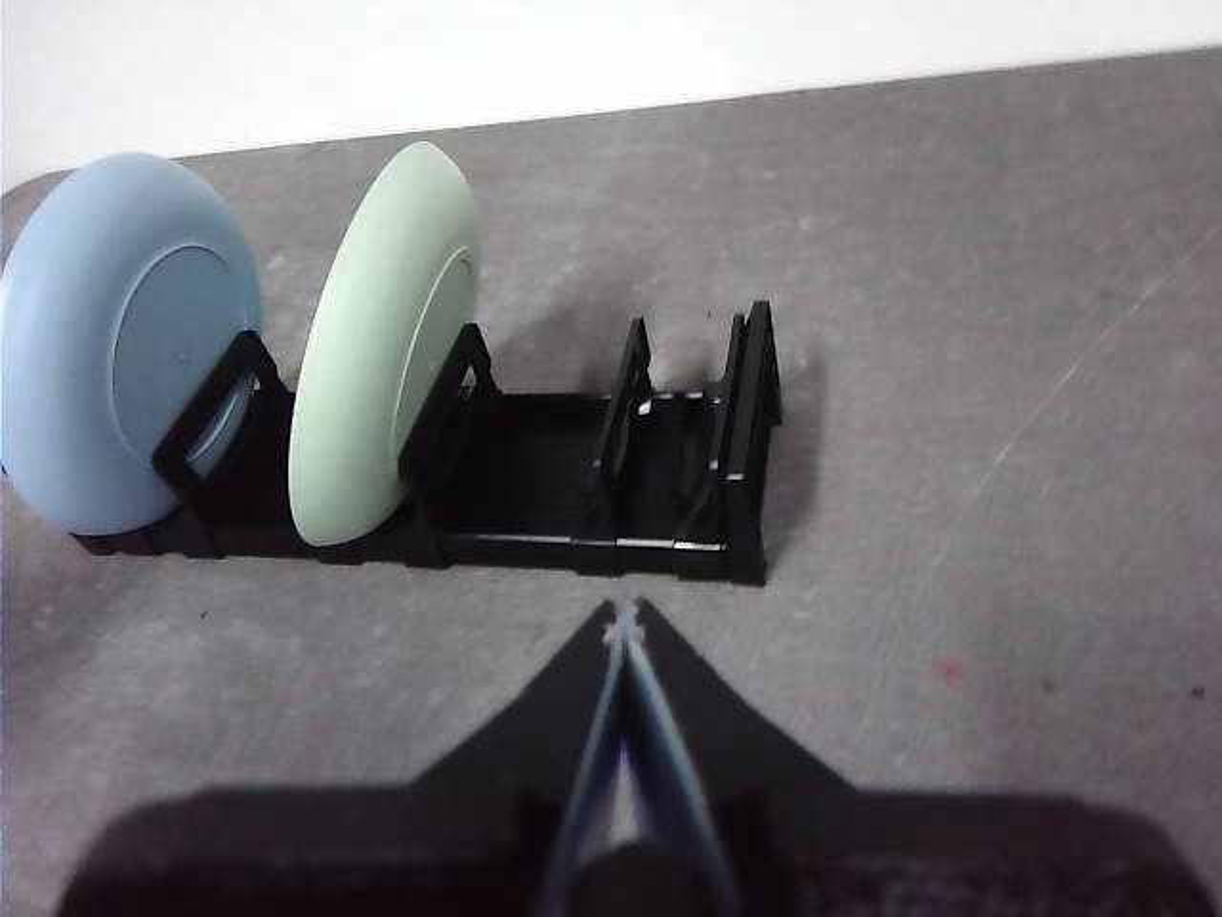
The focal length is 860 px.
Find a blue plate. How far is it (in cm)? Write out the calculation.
Pixel: (128, 287)
Opposite edges: (32, 507), (191, 172)
Size in the image = √((191 − 32)² + (507 − 172)²) = 371 px
Real size ≈ 18.1 cm
Distance from the camera = focal length × real size / size in the image = 860 × 18.1 / 371 = 42.0 cm
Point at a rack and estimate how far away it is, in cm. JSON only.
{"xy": [638, 476], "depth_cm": 45.6}
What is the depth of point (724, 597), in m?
0.406
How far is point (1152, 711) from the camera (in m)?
0.332
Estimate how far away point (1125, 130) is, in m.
0.580
